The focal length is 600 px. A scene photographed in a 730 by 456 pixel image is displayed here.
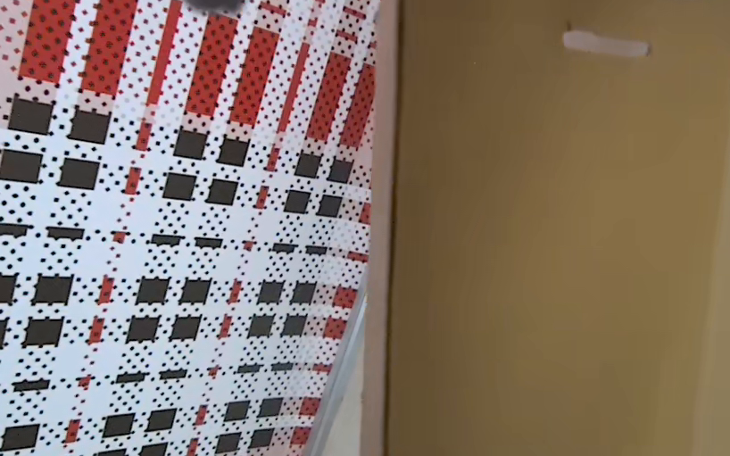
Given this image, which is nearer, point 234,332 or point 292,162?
point 292,162

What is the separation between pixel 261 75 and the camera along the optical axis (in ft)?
1.464

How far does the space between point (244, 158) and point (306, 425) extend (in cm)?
27.4

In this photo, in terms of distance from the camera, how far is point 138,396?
49.8 centimetres

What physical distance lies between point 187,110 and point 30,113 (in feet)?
0.319

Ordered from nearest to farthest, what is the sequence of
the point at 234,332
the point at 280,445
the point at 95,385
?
1. the point at 95,385
2. the point at 234,332
3. the point at 280,445

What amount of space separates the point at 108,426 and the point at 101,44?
0.916 feet

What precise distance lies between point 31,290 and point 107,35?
0.554 feet

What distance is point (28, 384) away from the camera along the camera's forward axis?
1.454 ft

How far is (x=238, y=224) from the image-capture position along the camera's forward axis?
48.8cm

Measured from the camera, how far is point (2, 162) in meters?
0.374

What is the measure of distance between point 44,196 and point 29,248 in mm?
35

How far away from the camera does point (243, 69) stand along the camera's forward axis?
17.20 inches

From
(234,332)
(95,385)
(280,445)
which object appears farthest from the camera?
(280,445)

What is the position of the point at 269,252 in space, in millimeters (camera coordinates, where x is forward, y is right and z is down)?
(515, -79, 17)

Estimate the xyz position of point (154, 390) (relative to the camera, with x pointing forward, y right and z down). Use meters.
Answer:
(0.504, -0.168, 0.120)

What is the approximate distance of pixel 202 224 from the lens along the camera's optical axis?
470 millimetres

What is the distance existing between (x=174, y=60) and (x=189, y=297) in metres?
0.178

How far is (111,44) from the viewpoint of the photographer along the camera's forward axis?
0.381 metres

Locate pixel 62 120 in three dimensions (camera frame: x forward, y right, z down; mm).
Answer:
(384, -191, -65)

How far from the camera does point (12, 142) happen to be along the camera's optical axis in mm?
374

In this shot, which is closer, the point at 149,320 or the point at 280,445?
the point at 149,320
